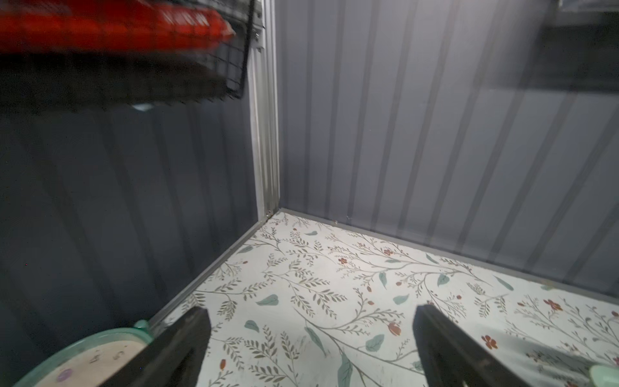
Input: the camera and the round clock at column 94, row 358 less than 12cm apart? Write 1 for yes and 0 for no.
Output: 0
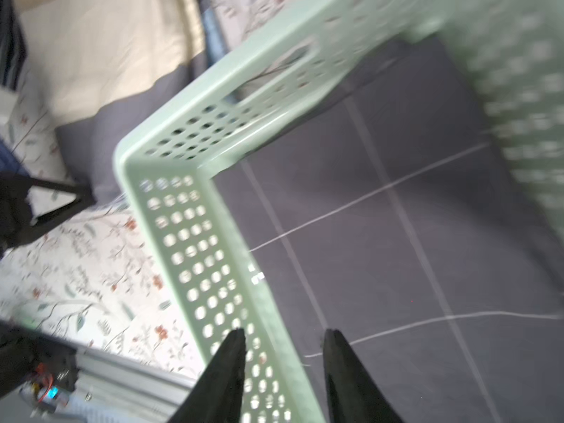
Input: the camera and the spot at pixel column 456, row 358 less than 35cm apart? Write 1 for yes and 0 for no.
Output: 1
